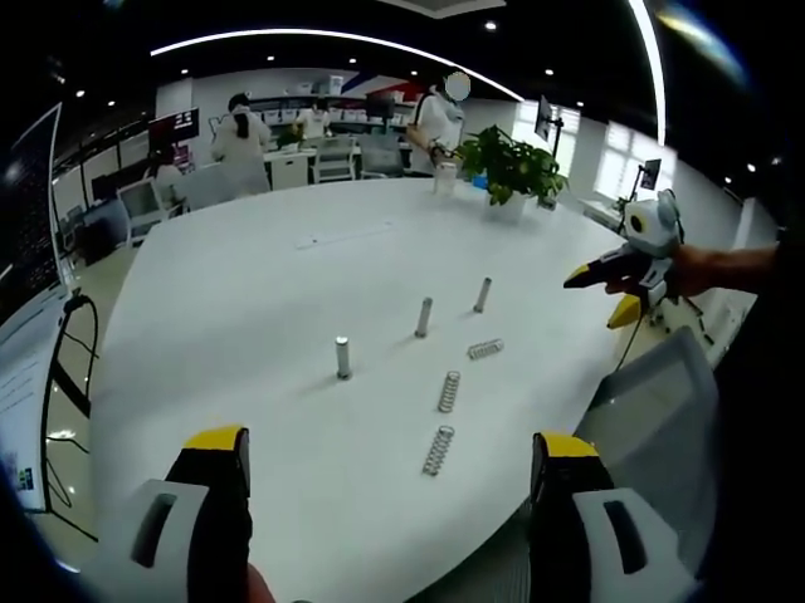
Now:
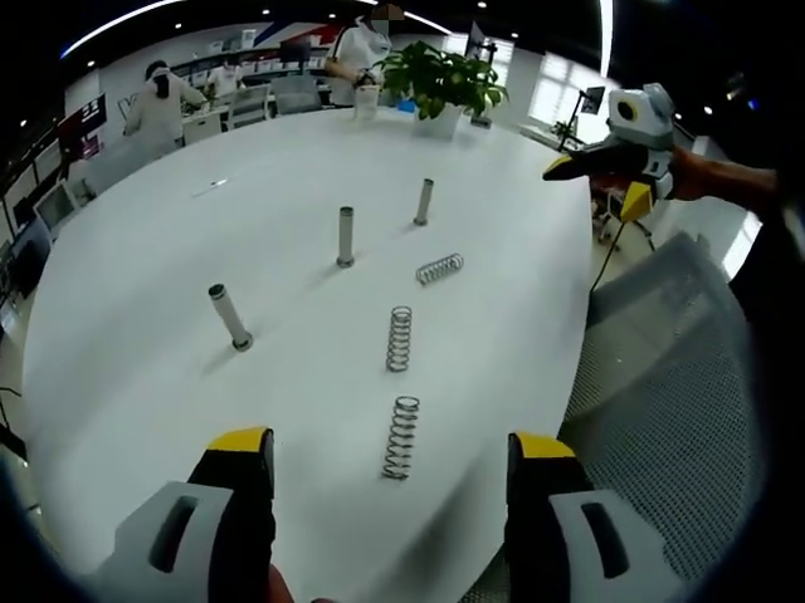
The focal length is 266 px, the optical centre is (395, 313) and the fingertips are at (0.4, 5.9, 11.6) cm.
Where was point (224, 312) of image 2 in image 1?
[343, 355]
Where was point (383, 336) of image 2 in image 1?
[438, 388]
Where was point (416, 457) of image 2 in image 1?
[447, 464]
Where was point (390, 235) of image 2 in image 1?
[455, 317]
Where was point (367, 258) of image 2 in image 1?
[437, 331]
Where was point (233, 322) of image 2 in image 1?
[344, 359]
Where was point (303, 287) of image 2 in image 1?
[387, 348]
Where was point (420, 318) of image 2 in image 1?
[466, 381]
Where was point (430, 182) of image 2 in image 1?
[489, 281]
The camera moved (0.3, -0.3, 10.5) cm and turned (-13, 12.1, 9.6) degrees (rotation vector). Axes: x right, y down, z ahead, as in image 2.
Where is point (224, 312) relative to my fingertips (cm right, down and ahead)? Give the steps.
Match in image 1: (343, 355)
Lens distortion: too large to triangulate
Depth by eye ~ 14.0 cm
Right of the camera ~ -10.6 cm
Down from the camera ~ -0.1 cm
Offset = (right, down, depth) - fingertips = (-10.6, -0.1, 14.0) - (0.4, 5.9, 11.6) = (-11.0, -6.0, 2.4) cm
Would closing now pinch that exact spot? no
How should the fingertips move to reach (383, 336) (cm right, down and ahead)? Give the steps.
Match in image 1: (438, 388)
Lens distortion: too large to triangulate
Depth by eye ~ 19.8 cm
Right of the camera = (x - centre x) * depth / focal length = (383 - 395) * 19.8 / 266 = -0.9 cm
Down from the camera = (y - centre y) * depth / focal length = (336 - 313) * 19.8 / 266 = 1.7 cm
Offset = (right, down, depth) - fingertips = (-0.9, 1.7, 19.8) - (0.4, 5.9, 11.6) = (-1.3, -4.2, 8.2) cm
Would closing now pinch that exact spot? no
